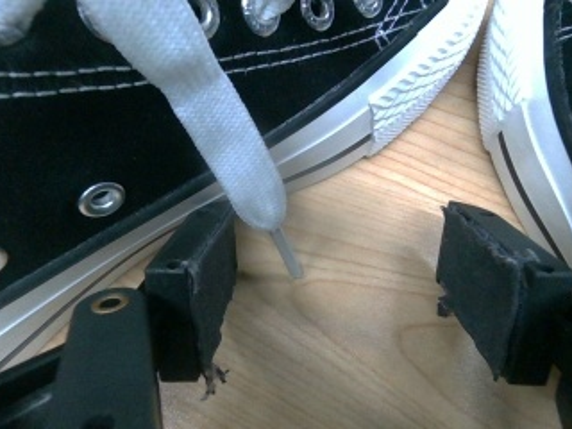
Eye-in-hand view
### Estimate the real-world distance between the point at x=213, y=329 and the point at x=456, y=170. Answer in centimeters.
~9.4 centimeters

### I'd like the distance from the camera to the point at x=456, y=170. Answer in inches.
~4.9 inches

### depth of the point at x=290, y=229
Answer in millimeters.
~117 millimeters

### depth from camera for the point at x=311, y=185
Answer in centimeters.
~12.3 centimeters

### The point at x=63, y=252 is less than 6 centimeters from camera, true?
no

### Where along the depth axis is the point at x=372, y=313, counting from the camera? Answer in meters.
~0.103 meters

